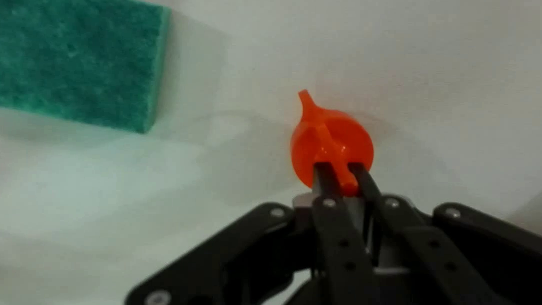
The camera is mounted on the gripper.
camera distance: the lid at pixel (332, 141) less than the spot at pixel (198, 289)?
no
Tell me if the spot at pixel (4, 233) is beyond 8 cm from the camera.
yes
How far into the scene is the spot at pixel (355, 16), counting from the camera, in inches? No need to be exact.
8 in
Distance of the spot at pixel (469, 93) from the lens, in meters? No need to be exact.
0.21 m
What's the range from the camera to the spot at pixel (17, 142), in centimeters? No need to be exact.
19 cm
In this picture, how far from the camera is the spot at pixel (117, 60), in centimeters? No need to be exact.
17 cm
